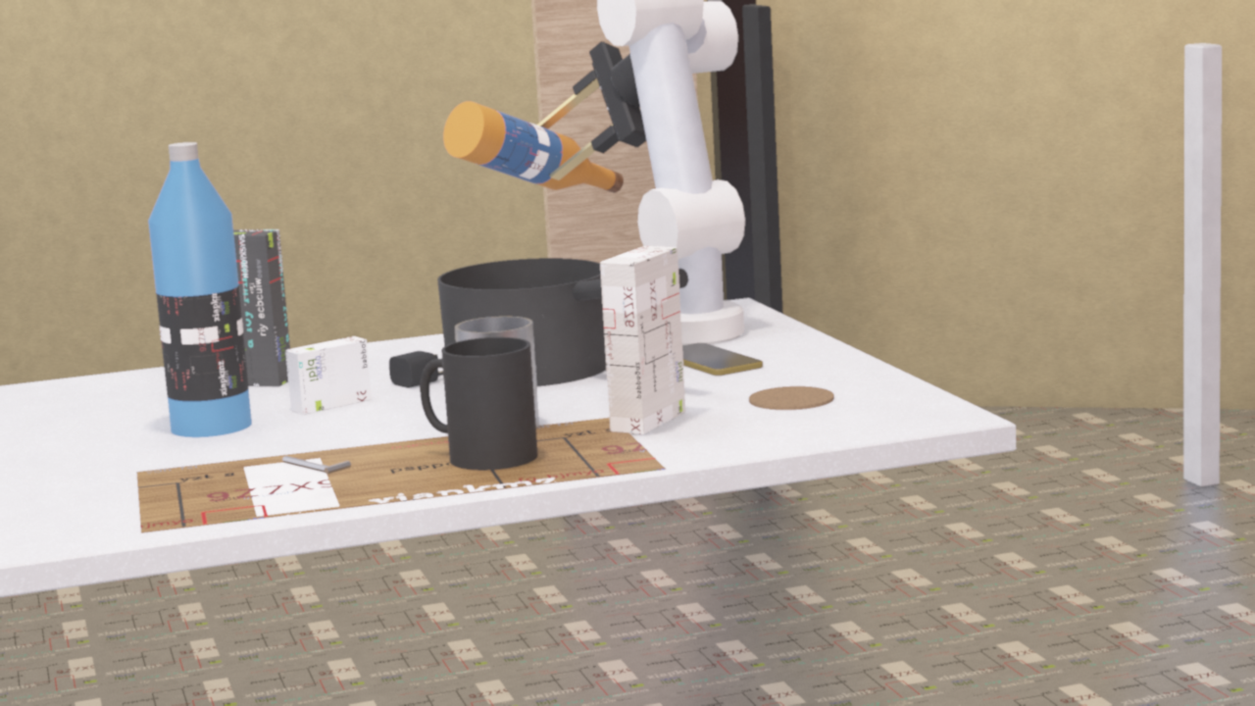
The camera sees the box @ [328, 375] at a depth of 2.36 meters.
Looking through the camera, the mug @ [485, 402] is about 2.06 meters away.
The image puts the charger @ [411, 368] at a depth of 2.43 meters.
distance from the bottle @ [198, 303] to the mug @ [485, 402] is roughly 0.38 meters
